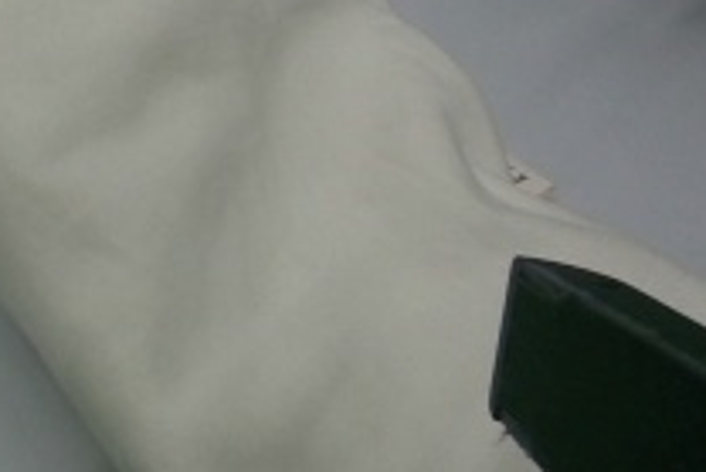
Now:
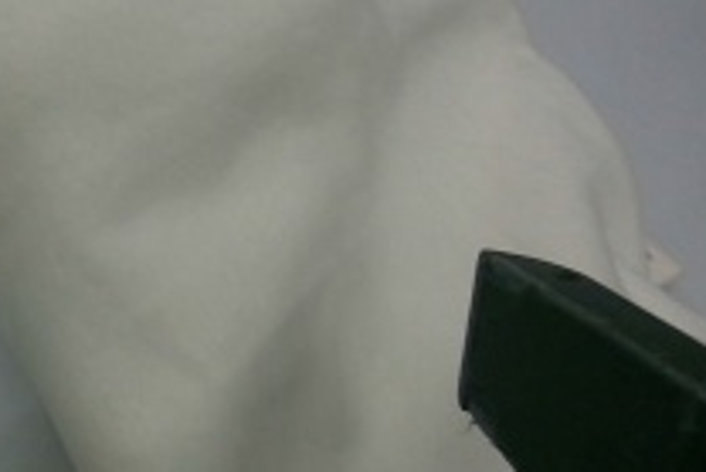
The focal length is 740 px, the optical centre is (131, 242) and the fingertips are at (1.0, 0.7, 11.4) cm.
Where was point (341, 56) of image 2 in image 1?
[223, 26]
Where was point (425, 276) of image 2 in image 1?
[319, 194]
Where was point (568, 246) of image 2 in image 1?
[433, 159]
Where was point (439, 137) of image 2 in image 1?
[320, 88]
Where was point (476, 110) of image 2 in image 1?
[349, 65]
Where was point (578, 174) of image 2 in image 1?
[436, 104]
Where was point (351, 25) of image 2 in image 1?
[227, 2]
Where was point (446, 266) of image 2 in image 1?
[337, 185]
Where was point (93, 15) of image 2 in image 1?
[23, 11]
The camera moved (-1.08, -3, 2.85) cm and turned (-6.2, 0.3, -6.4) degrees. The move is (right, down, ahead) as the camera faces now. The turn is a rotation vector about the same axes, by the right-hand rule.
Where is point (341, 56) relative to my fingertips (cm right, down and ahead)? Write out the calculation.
Match in image 1: (223, 26)
Lens distortion: small
With the camera's turn undone = (223, 26) rotated by (6.2, -0.3, 6.4) degrees = (251, -52)
Disparity in y = -52 - 56 = -108 px
Pixels from centre = -52 - 242 = -294 px
Depth = (focal length * move down - pixels from centre * move ahead) / disparity = (740 * (-3) - (-294) * 2.85) / (-108) = (-2220 - (-837.9)) / (-108) = -1382.1 / (-108) = 12.8 cm
Right of the camera = (x - centre x) * depth / focal length = (341 - 131) * 12.8 / 740 = 3.6 cm
Down from the camera = (y - centre y) * depth / focal length = (56 - 242) * 12.8 / 740 = -3.2 cm
From the fingertips = (right, down, depth) - fingertips = (3.6, -3.2, 12.8) - (1.0, 0.7, 11.4) = (2.6, -3.9, 1.4) cm
Would the fingertips close on that exact spot? no
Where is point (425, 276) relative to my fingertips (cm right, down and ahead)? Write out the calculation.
Match in image 1: (319, 194)
Lens distortion: small
With the camera's turn undone = (319, 194) rotated by (6.2, -0.3, 6.4) degrees = (326, 134)
Disparity in y = 134 - 276 = -142 px
Pixels from centre = 134 - 242 = -108 px
Depth = (focal length * move down - pixels from centre * move ahead) / disparity = (740 * (-3) - (-108) * 2.85) / (-142) = (-2220 - (-307.8)) / (-142) = -1912.2 / (-142) = 13.5 cm
Right of the camera = (x - centre x) * depth / focal length = (425 - 131) * 13.5 / 740 = 5.4 cm
Down from the camera = (y - centre y) * depth / focal length = (276 - 242) * 13.5 / 740 = 0.6 cm
From the fingertips = (right, down, depth) - fingertips = (5.4, 0.6, 13.5) - (1.0, 0.7, 11.4) = (4.4, -0.1, 2.1) cm
Would the fingertips close on that exact spot? no
